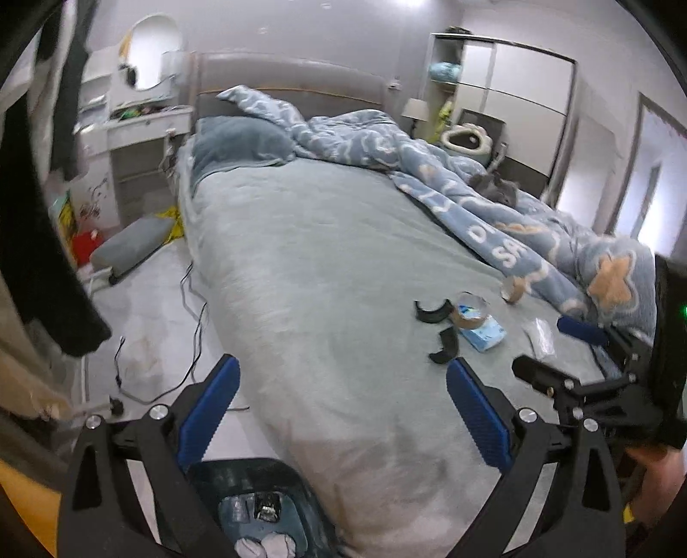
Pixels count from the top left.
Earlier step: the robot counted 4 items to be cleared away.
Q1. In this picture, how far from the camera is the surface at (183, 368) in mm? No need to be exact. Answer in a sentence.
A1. The estimated depth of the surface at (183, 368) from the camera is 647 millimeters.

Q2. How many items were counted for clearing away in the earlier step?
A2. The earlier step counted 4 items.

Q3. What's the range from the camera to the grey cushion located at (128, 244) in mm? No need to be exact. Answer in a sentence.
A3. The camera is separated from the grey cushion located at (128, 244) by 921 millimeters.

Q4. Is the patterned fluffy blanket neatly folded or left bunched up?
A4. Left bunched up

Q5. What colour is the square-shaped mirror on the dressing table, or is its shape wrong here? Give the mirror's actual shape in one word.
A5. Oval

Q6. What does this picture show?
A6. A bedroom with a large bed holding a bunched-up blanket and a few small items, seen past black and blue gripper parts, with furniture around the room.

